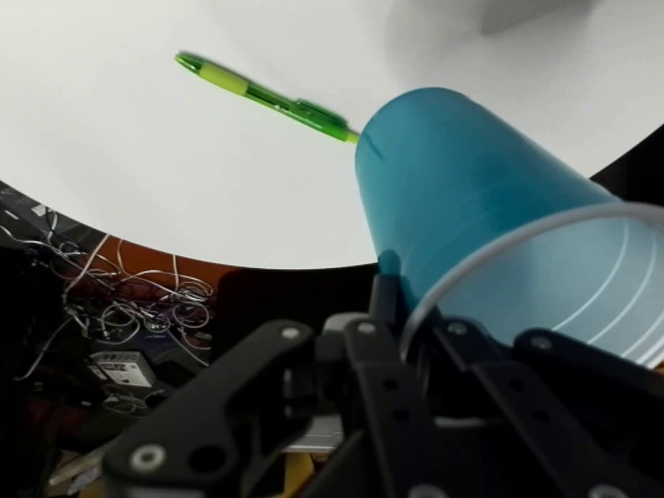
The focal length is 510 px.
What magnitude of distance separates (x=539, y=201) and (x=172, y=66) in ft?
0.867

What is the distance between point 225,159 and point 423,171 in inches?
9.30

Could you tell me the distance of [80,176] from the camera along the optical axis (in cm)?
38.8

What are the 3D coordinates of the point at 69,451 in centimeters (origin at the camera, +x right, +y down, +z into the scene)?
(-136.9, 105.6, 256.1)

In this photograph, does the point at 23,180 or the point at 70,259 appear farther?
the point at 70,259

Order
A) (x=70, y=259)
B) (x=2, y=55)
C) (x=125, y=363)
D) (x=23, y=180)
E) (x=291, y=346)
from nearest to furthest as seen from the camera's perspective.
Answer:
(x=291, y=346) < (x=2, y=55) < (x=23, y=180) < (x=70, y=259) < (x=125, y=363)

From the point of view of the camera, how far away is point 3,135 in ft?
1.169

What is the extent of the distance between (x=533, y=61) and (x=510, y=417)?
0.304 m

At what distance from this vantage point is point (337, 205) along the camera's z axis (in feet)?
1.390

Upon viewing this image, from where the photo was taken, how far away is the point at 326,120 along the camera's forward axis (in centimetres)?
35.5

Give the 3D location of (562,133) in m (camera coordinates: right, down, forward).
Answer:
(0.167, -0.084, 0.382)

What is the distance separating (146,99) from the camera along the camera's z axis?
0.341 m

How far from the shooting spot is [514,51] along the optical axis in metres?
0.330

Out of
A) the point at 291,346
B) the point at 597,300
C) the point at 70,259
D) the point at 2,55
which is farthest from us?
the point at 70,259

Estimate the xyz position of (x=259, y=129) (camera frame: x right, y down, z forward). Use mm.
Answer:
(-53, -86, 364)

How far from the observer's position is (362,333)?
0.127m

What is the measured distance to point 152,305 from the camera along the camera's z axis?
5.668 feet

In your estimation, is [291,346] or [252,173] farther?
[252,173]

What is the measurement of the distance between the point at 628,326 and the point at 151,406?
230.7cm

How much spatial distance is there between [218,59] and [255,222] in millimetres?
150

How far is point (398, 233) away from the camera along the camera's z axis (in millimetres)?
172

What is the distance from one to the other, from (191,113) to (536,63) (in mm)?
232
